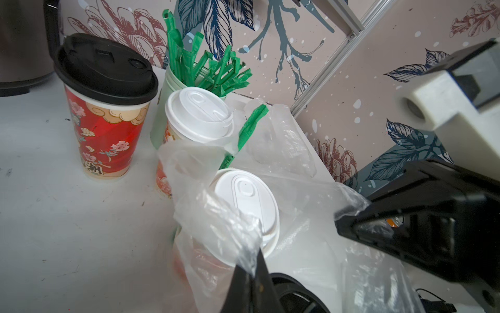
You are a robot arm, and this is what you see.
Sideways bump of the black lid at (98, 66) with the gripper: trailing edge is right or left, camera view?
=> right
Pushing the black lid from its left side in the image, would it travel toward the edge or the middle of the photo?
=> the middle
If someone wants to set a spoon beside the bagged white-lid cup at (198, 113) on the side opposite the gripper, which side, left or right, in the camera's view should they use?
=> left
